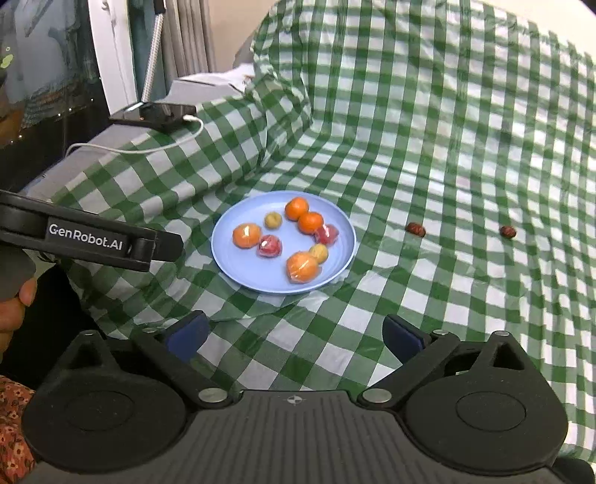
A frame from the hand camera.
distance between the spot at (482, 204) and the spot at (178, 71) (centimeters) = 99.2
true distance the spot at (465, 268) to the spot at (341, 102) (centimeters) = 46.1
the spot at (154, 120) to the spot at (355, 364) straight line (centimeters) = 43.0
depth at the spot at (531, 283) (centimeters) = 32.7
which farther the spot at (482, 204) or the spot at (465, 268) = spot at (482, 204)
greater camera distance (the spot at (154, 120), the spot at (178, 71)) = spot at (178, 71)
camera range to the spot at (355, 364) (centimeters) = 27.4
